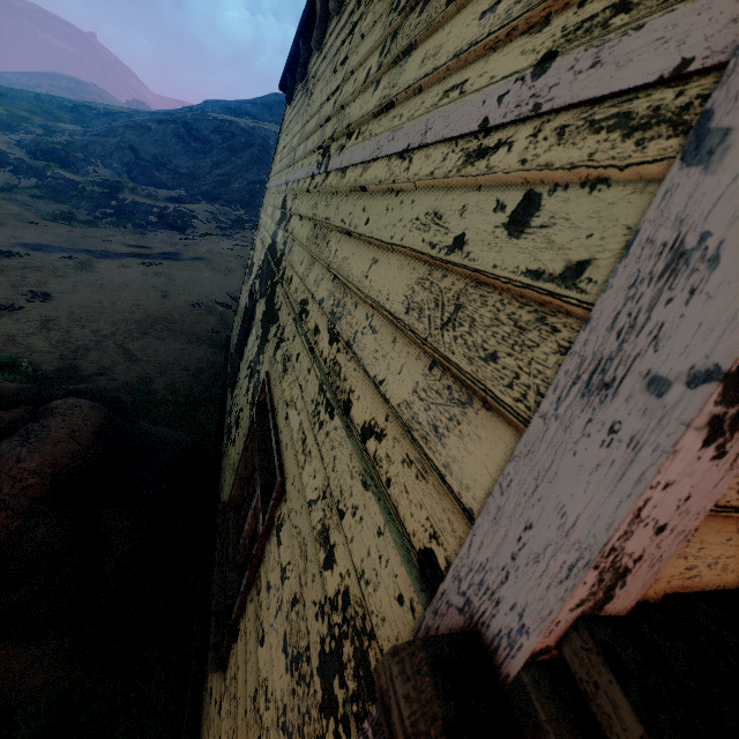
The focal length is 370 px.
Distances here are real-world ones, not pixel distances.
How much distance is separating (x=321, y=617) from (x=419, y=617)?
2.00 ft

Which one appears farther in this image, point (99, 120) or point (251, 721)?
point (99, 120)

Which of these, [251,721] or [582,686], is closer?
[582,686]

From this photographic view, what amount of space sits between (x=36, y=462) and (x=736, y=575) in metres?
5.19

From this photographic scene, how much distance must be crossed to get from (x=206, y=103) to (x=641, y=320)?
217ft

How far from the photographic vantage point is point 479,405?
759 mm

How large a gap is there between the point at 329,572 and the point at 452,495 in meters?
0.69

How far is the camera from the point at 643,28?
571 mm

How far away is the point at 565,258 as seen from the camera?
0.63 metres

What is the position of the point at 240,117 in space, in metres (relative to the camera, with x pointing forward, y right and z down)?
(41.31, -14.39, -28.21)

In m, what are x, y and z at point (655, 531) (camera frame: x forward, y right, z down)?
(0.49, 0.38, 0.21)

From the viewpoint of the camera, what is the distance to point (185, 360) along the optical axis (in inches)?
406

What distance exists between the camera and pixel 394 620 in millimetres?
842

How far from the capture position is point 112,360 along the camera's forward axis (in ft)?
29.6

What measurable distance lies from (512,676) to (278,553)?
4.78ft

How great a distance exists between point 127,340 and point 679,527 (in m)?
12.1

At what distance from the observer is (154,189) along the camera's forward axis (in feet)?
87.4

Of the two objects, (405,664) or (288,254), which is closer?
(405,664)

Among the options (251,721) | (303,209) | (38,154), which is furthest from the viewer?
(38,154)

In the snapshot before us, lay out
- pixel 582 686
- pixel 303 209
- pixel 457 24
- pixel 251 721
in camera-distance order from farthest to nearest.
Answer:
pixel 303 209
pixel 251 721
pixel 457 24
pixel 582 686

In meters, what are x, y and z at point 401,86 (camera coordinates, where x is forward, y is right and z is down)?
(1.55, 0.13, -1.19)

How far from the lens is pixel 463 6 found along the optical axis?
1198 mm

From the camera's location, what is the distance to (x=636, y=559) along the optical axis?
505 millimetres
